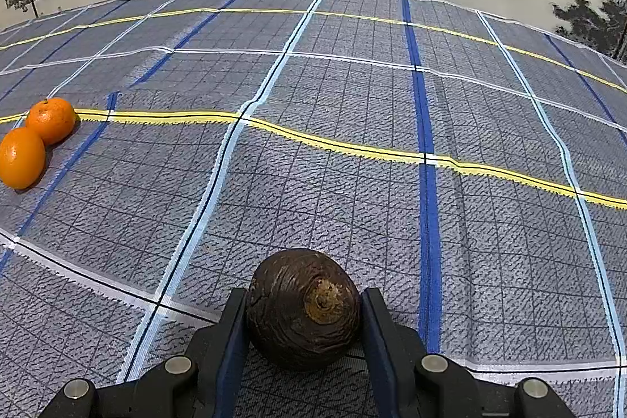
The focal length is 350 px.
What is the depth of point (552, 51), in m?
0.31
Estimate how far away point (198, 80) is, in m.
0.23
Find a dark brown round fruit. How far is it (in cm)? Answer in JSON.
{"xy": [301, 301], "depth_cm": 9.8}
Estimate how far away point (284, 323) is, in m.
0.10
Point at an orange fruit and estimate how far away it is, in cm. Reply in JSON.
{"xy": [21, 150], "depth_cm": 15.5}
